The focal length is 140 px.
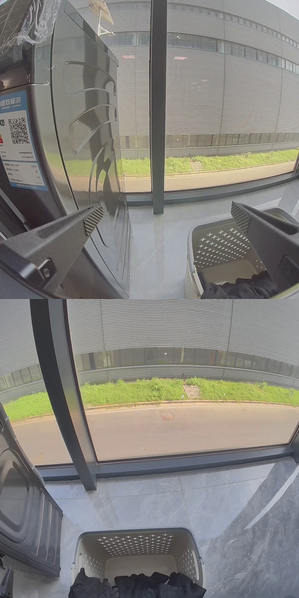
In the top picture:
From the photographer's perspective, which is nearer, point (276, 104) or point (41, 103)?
point (41, 103)

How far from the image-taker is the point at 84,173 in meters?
0.216

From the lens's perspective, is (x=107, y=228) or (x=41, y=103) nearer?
(x=41, y=103)

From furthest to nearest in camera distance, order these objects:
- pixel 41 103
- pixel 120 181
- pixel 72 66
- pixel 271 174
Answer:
pixel 271 174 > pixel 120 181 > pixel 72 66 > pixel 41 103

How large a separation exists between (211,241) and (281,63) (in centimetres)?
124.1

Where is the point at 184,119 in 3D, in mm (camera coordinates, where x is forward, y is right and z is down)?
(777, 208, -180)

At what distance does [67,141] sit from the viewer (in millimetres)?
166

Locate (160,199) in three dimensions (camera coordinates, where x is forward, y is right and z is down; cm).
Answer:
(79.3, 6.1, 29.9)

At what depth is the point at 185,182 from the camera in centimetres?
95.0

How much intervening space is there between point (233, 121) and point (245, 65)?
386 millimetres

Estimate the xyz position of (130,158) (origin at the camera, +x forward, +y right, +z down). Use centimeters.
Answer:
(85.2, -11.9, 5.8)

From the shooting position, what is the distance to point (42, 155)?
12.7 cm

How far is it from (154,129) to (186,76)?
0.363 metres

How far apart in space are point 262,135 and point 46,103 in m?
1.184

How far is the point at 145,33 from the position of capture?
592mm

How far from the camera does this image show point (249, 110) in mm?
752

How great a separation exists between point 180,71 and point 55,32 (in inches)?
27.86

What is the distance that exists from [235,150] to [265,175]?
0.498 m

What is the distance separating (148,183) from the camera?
3.003ft

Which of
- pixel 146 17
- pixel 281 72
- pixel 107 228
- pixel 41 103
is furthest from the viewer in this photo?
pixel 281 72

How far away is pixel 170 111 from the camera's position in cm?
76.2

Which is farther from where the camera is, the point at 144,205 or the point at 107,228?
the point at 144,205

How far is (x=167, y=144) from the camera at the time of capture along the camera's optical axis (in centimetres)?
83.6
